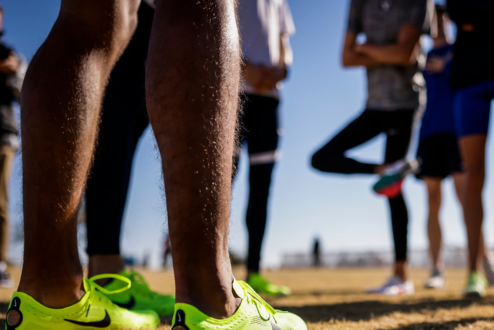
Input: Give the true size of the blurred person standing at (444, 154) along its longest axis. Reply in plain English.
Output: I make the blurred person standing at (444, 154) about 1.58 metres.
Input: Work out how far the black running tights at (117, 142) is from the camera's viewpoint. Reply in plain English.
Output: About 1.30 metres.
